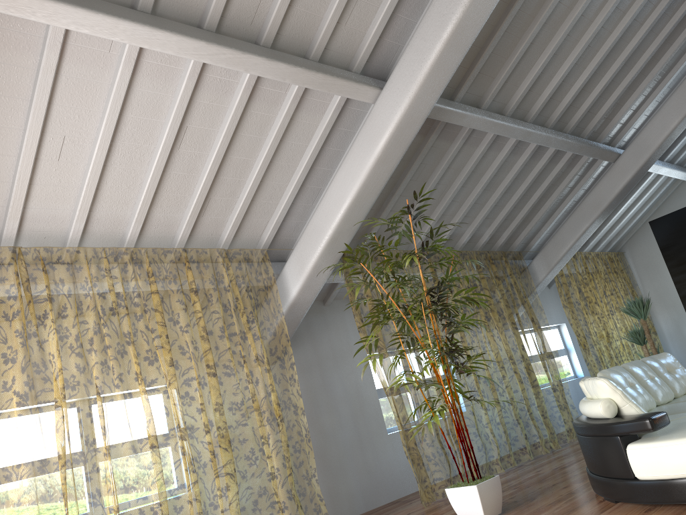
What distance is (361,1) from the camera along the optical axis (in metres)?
4.26

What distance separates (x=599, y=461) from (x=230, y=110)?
3.47m

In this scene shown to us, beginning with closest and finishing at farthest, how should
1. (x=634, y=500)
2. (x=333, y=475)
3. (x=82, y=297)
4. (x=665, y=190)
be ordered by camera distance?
(x=634, y=500) < (x=333, y=475) < (x=665, y=190) < (x=82, y=297)

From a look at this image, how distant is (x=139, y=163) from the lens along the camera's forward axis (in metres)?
4.26

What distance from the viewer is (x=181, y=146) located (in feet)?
14.2

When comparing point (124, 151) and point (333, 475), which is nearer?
point (124, 151)

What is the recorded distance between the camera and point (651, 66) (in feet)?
22.8

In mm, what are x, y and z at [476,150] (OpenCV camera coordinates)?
(1415, -1132, 6291)

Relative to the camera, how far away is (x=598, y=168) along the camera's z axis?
7.96m

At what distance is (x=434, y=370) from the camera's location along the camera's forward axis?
4.66 meters

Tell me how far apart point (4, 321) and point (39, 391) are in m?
1.49

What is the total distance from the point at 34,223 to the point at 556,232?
21.3 feet

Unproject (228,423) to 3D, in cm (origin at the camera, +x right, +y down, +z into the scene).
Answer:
(-177, 256, 916)

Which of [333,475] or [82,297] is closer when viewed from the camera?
[333,475]

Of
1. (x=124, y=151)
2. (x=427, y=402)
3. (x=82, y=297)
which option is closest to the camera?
(x=124, y=151)

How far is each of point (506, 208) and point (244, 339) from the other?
4757mm

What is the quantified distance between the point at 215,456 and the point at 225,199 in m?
6.02

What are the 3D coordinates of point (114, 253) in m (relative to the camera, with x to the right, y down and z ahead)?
(-4.20, -0.07, 10.91)

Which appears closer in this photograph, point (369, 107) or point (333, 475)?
point (369, 107)

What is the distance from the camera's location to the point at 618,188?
7541 mm

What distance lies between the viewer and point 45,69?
134 inches

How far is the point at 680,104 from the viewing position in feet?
23.0

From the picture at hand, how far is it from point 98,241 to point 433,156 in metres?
3.27
